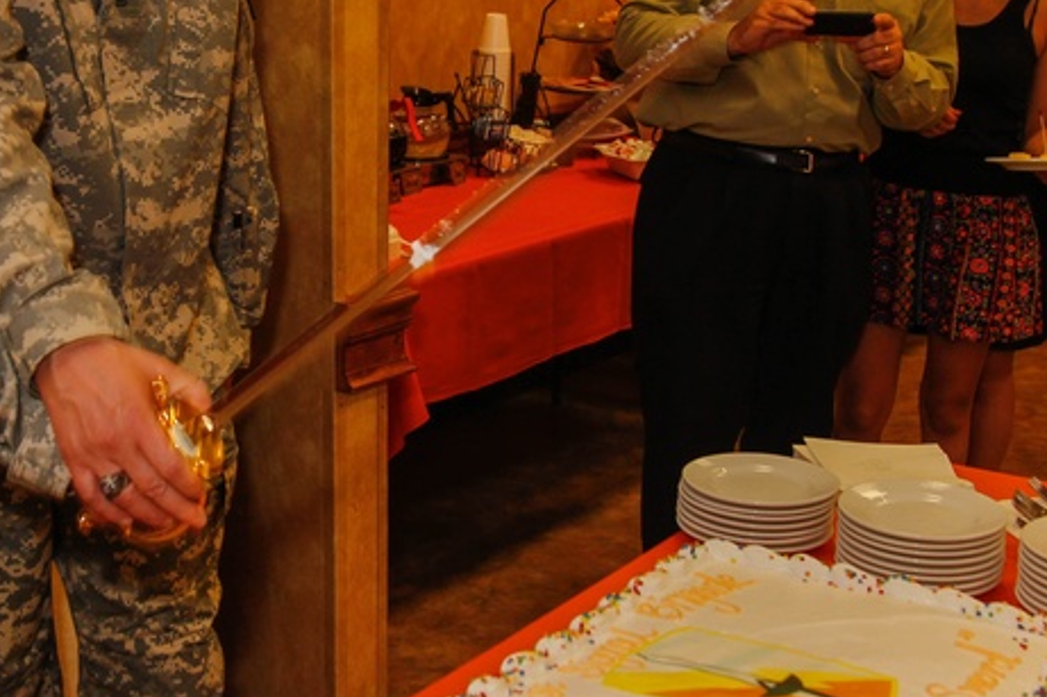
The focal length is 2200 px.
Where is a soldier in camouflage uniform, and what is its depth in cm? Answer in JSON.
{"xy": [128, 210], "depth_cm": 248.4}
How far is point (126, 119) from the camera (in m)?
2.48
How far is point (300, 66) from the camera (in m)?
3.04
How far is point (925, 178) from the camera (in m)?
3.73
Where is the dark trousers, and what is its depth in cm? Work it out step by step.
Position in the image: (739, 307)
Edges: (648, 548), (775, 171)
Span in pixels = sqrt((775 - 648)^2 + (548 - 171)^2) = 398 px
Physical span: about 61.7 cm
Distance = focal length * physical span / span in pixels = 2200 * 61.7 / 398 = 341.1 cm
